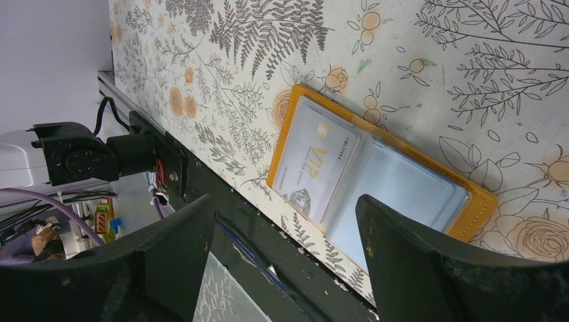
* **the spot at pixel x=138, y=221 vs the spot at pixel x=329, y=151 nearer:** spot at pixel x=329, y=151
* **depth diff the spot at pixel x=85, y=84 - the spot at pixel x=236, y=77 (cm):** 34.0
* **proximity winner the spot at pixel x=74, y=148 vs the spot at pixel x=450, y=133:** spot at pixel x=450, y=133
